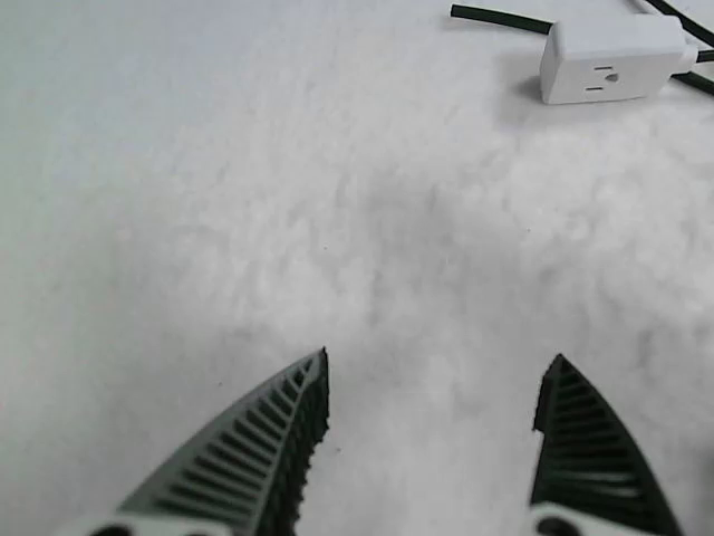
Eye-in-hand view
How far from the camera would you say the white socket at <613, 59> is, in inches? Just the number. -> 6.9
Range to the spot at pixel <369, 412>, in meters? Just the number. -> 0.157
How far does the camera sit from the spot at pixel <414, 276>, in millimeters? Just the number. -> 170
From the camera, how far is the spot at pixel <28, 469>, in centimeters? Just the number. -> 16.0
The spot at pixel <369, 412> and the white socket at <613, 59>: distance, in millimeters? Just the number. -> 145
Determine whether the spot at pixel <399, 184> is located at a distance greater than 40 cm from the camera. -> No
